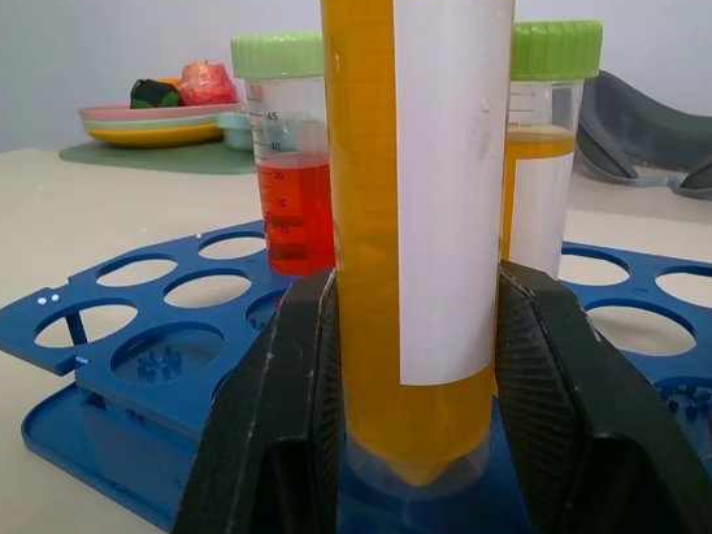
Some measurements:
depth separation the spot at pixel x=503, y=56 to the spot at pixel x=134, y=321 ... 0.07 m.
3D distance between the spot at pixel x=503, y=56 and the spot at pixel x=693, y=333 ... 0.10 m.
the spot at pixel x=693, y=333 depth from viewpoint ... 0.13 m.
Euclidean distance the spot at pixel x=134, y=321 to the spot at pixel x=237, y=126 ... 0.43 m.
